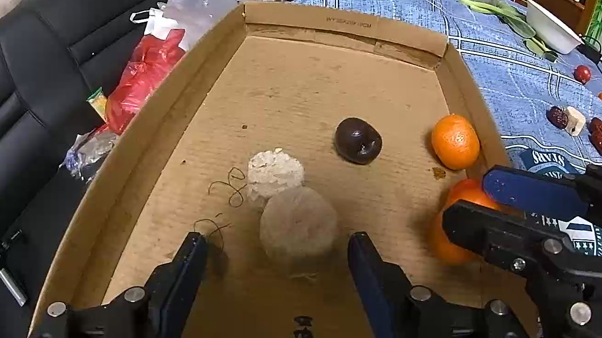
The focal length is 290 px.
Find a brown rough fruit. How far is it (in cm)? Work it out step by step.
Position in the image: (298, 228)
Edges: (259, 232), (336, 214)
Size in pixels = sqrt((336 - 259)**2 + (232 - 214)**2) = 79 px
Actual size ~ 3.0 cm
Distance = focal length * actual size / size in pixels = 290 * 3.0 / 79 = 11.0 cm
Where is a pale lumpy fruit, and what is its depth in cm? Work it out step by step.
Position in the image: (275, 172)
Edges: (245, 188), (297, 159)
Size in pixels = sqrt((297 - 245)**2 + (188 - 159)**2) = 60 px
Actual size ~ 2.9 cm
Distance = focal length * actual size / size in pixels = 290 * 2.9 / 60 = 14.0 cm
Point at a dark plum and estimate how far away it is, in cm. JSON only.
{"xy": [358, 140], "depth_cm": 14.9}
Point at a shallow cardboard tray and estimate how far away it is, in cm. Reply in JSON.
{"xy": [191, 91], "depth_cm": 18.3}
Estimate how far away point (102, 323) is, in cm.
6.3
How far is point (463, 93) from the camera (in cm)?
18.7
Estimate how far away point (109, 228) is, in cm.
11.6
